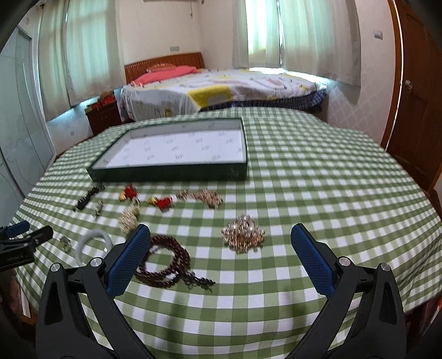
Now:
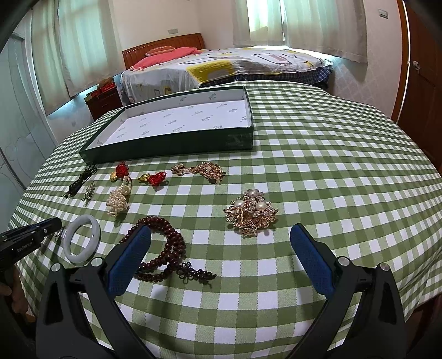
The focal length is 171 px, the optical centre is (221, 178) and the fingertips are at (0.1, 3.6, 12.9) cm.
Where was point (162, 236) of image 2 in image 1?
[170, 251]
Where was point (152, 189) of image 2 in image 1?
[159, 211]
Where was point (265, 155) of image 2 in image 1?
[257, 185]
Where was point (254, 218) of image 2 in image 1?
[246, 238]
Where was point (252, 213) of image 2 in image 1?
[244, 235]
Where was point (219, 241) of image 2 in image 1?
[217, 256]
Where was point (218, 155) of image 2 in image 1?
[216, 183]
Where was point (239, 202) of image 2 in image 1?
[233, 225]
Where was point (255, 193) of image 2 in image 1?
[246, 218]
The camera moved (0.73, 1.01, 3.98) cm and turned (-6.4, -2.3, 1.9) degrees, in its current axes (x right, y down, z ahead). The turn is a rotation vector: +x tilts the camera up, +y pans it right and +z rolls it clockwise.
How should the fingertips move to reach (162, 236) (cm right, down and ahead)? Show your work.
In image 1: (170, 251)
Lens distortion: large, but it has little effect on this depth
Without the rotation = (170, 251) rotated by (6.4, 2.3, -1.9) degrees = (181, 230)
Parallax in x = 181 - 162 = 19 px
Pixels from centre = 181 - 221 = -40 px
Depth = (focal length * move right - pixels from centre * move ahead) / parallax = (171 * 0.73 - (-40) * 3.98) / 19 = (124.83 - (-159.2)) / 19 = 284.03 / 19 = 14.9 cm
Right of the camera ≈ -5.6 cm
Down from the camera ≈ 5.6 cm
From the fingertips = (right, down, depth) - fingertips = (-5.6, 5.6, 14.9) - (0.1, 3.6, 12.9) = (-5.7, 2.0, 2.0) cm
Would closing now pinch that exact spot? no
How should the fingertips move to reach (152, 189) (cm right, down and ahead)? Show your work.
In image 1: (159, 211)
Lens distortion: small
Without the rotation = (159, 211) rotated by (6.4, 2.3, -1.9) degrees = (168, 193)
Parallax in x = 168 - 152 = 16 px
Pixels from centre = 168 - 221 = -53 px
Depth = (focal length * move right - pixels from centre * move ahead) / parallax = (171 * 0.73 - (-53) * 3.98) / 16 = (124.83 - (-210.94)) / 16 = 335.77 / 16 = 21.0 cm
Right of the camera ≈ -9.0 cm
Down from the camera ≈ 1.4 cm
From the fingertips = (right, down, depth) - fingertips = (-9.0, 1.4, 21.0) - (0.1, 3.6, 12.9) = (-9.1, -2.2, 8.1) cm
Would closing now pinch that exact spot? no
